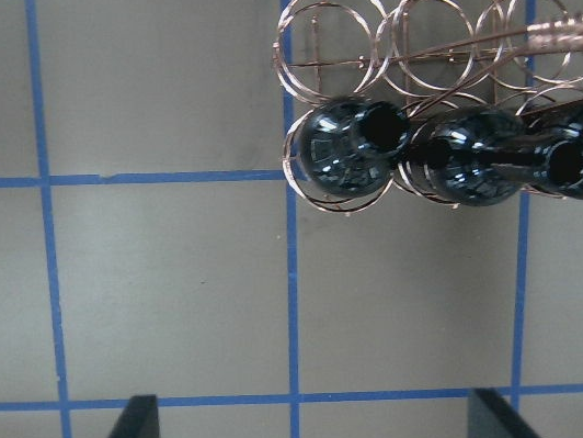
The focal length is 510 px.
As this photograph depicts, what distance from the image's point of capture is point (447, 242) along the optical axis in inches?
20.69

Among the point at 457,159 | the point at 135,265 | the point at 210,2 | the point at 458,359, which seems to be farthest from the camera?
the point at 458,359

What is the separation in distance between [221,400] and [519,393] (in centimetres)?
32.1

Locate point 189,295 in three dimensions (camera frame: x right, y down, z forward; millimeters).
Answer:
(-106, 79, 521)

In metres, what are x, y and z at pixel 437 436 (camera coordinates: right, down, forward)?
(0.159, 0.236, 0.558)

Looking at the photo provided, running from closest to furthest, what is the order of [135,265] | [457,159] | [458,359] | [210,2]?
[457,159] < [210,2] < [135,265] < [458,359]

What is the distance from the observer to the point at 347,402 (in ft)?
1.796

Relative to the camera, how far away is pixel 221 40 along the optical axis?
48.4 centimetres

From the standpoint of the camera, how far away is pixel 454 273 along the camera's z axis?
0.531 m

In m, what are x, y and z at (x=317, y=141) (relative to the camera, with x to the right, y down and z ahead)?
(0.017, -0.051, 0.335)

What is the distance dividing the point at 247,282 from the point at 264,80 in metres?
0.204

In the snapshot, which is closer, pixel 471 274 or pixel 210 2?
pixel 210 2

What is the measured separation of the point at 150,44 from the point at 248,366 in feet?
1.114

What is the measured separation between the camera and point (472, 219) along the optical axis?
523 millimetres

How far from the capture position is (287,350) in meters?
0.535

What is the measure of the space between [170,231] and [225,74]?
0.165 metres

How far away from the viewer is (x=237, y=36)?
48.4 cm

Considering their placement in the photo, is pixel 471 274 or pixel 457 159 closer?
pixel 457 159

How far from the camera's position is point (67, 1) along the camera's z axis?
0.471 m

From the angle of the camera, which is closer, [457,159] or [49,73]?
[457,159]

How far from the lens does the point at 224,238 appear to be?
20.22 inches

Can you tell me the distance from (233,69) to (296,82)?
0.069 meters

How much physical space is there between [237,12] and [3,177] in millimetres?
281
